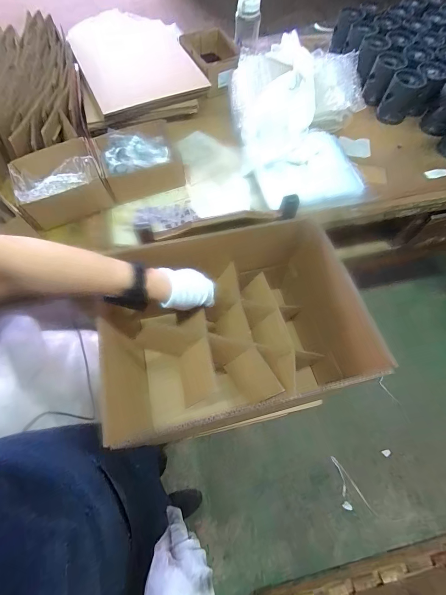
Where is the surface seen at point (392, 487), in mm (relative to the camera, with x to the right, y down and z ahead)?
(808, 899, 1294)

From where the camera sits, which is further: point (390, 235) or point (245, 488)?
point (245, 488)

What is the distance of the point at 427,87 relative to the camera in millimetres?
810

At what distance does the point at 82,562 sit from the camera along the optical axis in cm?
26.3

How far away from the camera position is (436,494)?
137.9 centimetres

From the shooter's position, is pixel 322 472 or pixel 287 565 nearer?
pixel 287 565

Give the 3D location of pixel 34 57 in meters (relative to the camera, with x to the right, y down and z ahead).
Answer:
(-0.561, -0.716, 0.805)

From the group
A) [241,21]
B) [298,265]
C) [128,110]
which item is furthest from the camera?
[241,21]

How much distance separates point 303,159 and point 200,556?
0.843m

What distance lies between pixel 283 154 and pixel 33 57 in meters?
0.800

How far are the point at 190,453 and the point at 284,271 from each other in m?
0.978

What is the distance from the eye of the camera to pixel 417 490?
50.53 inches

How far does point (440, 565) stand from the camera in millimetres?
1046

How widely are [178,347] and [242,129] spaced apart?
2.227 ft

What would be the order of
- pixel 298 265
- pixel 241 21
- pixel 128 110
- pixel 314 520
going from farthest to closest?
pixel 314 520 > pixel 241 21 > pixel 128 110 > pixel 298 265

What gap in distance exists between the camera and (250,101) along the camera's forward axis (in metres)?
0.816

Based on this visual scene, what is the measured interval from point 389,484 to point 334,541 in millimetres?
379

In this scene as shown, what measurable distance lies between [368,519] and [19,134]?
190.3 cm

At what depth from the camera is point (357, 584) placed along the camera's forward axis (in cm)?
104.8

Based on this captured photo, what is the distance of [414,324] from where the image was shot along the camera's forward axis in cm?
136.9

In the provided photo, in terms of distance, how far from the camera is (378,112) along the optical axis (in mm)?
913

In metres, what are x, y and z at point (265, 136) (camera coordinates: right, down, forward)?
(0.124, -0.469, 0.785)

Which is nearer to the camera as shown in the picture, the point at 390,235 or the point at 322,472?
the point at 390,235
